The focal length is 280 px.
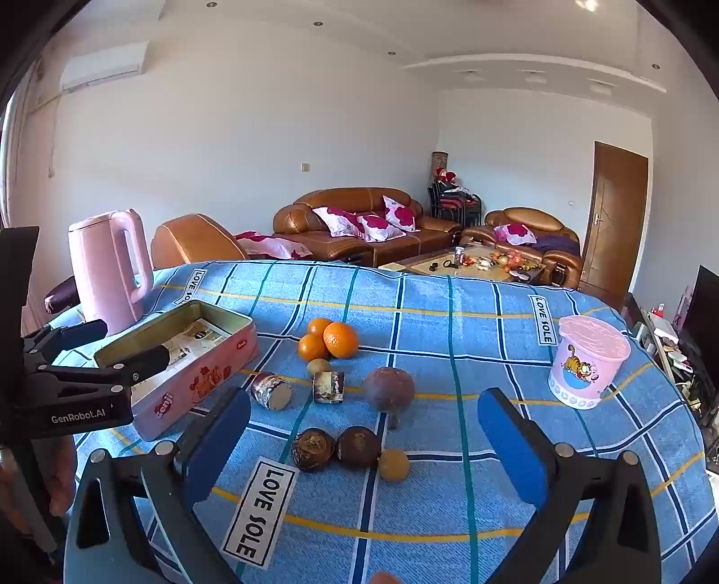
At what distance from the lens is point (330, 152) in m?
2.668

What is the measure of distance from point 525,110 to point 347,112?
2.666 meters

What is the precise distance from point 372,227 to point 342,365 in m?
2.342

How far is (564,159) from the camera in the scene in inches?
104.46

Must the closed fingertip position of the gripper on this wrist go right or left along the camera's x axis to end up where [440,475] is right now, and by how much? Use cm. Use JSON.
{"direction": "right", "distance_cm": 6.3}

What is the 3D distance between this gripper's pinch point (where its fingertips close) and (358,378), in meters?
0.183

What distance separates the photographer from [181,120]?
4.885ft

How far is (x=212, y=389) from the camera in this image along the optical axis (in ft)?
0.890

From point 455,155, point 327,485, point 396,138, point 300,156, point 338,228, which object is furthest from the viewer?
point 455,155

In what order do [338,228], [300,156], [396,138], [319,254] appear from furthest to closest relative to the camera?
[396,138] > [300,156] > [338,228] > [319,254]

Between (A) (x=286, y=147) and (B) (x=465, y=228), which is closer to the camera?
(A) (x=286, y=147)

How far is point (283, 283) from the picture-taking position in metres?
0.451

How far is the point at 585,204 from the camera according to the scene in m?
2.680

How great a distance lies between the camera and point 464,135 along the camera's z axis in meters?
3.522

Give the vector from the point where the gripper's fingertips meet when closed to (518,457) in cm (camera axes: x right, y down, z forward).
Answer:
(4.9, 1.1, -6.0)

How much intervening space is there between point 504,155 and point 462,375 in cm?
426.8

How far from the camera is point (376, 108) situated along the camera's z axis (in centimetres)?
284.6

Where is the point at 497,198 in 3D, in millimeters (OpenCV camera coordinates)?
(2023, -1670, 3542)

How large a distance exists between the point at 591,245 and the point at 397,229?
2875mm

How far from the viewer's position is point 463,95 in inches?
127.58

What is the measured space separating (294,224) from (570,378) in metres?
2.429

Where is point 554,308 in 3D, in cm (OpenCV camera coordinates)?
(31.5, -0.1, 37.4)

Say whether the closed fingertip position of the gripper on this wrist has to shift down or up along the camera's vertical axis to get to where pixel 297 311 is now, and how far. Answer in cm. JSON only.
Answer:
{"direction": "up", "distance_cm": 3.4}

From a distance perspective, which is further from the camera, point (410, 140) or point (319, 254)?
point (410, 140)

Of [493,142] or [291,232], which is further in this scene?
[493,142]

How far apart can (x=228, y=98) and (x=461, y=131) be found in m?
3.455

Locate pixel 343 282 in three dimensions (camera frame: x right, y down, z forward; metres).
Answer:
(-0.030, -0.044, 0.441)
